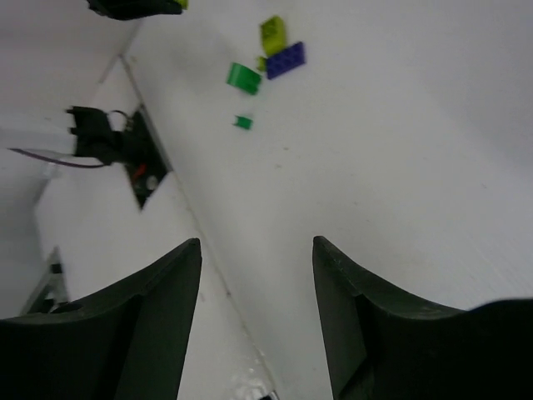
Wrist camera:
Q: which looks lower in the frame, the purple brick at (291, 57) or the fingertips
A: the fingertips
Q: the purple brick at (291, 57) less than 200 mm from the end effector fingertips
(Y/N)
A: N
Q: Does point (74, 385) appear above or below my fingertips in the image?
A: below
